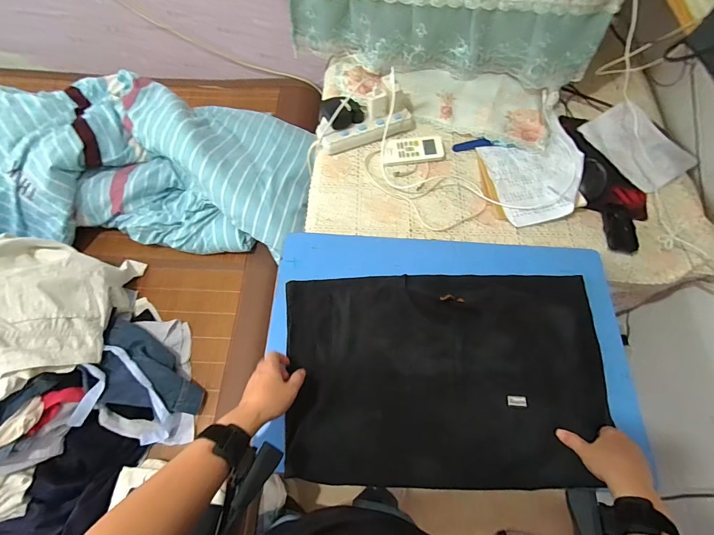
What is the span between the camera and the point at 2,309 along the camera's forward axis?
2.304ft

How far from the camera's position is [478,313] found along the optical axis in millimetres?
613

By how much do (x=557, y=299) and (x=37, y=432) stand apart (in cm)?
104.4

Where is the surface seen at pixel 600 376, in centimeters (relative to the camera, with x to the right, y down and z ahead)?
(39.0, 17.5, 56.6)

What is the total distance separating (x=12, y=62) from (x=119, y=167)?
3.141ft

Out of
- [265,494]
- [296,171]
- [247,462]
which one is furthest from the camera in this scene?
[296,171]

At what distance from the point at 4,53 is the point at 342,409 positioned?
1865 millimetres

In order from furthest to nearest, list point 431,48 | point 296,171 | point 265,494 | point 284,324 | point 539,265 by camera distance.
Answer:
point 296,171 > point 265,494 > point 431,48 > point 539,265 > point 284,324

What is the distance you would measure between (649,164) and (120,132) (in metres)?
1.33

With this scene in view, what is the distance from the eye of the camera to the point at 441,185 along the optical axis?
0.75 meters

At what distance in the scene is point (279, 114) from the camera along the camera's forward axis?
4.200 feet

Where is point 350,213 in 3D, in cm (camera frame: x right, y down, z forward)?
(-1.2, -10.9, 71.5)

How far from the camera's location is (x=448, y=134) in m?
0.81

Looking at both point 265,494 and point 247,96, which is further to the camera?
point 247,96

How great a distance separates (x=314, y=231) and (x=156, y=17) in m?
1.01

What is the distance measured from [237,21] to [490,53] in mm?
823

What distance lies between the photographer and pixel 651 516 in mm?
376

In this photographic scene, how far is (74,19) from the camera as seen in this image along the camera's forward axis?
3.834ft

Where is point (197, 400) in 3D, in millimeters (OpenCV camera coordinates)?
(-384, 321, 848)

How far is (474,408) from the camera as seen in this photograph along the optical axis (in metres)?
0.55

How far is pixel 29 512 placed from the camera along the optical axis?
2.386 feet

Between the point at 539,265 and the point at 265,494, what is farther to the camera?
the point at 265,494
